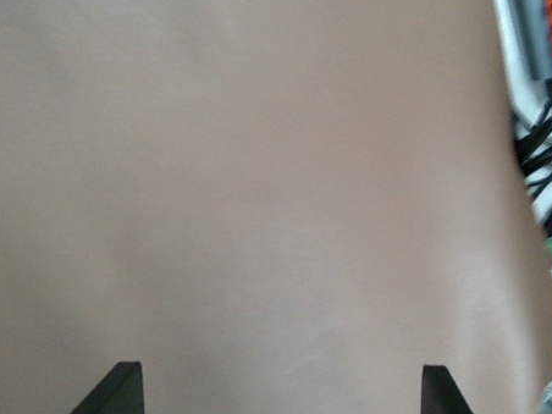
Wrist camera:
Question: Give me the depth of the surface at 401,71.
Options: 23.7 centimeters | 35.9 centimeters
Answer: 35.9 centimeters

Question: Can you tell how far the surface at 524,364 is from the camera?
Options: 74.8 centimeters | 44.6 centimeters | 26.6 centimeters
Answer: 44.6 centimeters

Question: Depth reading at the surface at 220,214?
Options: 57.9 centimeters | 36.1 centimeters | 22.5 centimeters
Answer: 36.1 centimeters

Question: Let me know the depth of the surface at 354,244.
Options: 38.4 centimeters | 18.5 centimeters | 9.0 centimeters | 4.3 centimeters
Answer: 38.4 centimeters

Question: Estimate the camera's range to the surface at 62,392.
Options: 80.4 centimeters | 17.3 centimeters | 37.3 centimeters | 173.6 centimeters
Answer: 37.3 centimeters

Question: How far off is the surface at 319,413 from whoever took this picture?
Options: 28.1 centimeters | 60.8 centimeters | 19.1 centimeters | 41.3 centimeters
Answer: 41.3 centimeters

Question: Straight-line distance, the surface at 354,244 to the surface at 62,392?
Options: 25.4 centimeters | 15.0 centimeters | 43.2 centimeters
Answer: 25.4 centimeters

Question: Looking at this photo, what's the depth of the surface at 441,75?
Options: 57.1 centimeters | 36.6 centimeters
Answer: 36.6 centimeters

